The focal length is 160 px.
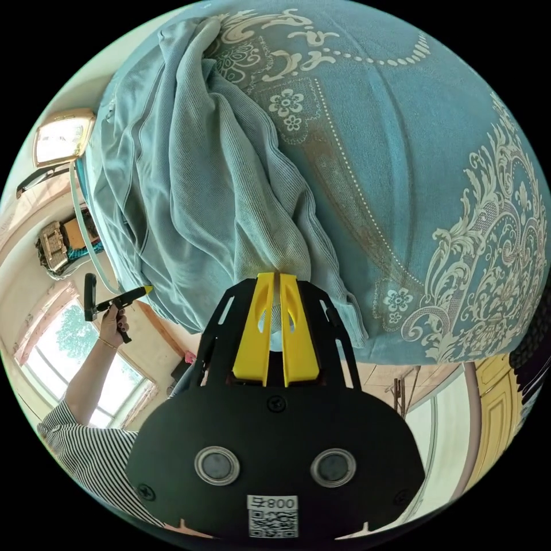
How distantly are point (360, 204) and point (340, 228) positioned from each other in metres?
0.032

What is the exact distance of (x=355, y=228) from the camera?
0.145m

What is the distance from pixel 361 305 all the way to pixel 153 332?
398.4 cm

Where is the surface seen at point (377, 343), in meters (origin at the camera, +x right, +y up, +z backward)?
(0.151, -0.093, -0.201)

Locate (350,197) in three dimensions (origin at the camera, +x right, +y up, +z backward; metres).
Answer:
(0.071, 0.079, -0.132)

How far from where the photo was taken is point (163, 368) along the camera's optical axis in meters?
2.937

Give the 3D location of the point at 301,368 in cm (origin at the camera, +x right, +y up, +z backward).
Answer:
(1.0, -3.7, -6.2)

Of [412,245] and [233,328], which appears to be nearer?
[233,328]

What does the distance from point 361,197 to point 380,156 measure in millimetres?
44

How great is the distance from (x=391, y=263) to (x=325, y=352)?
138 millimetres

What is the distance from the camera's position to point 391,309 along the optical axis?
0.170 metres

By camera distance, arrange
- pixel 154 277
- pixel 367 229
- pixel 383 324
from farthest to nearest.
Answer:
1. pixel 154 277
2. pixel 383 324
3. pixel 367 229

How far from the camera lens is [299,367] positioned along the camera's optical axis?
6.2 centimetres

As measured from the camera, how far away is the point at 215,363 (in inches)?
2.42

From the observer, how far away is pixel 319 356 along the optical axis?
6.6 cm

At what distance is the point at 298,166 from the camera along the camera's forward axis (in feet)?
0.439

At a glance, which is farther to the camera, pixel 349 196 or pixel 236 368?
pixel 349 196

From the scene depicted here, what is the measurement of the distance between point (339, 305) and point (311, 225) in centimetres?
9.6

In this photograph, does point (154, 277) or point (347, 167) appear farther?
point (154, 277)

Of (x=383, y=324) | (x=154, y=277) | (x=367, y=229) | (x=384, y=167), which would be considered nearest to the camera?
(x=384, y=167)

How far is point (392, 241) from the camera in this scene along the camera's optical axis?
0.445ft

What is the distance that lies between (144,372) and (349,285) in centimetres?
431.3

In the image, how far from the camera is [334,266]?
0.159 metres
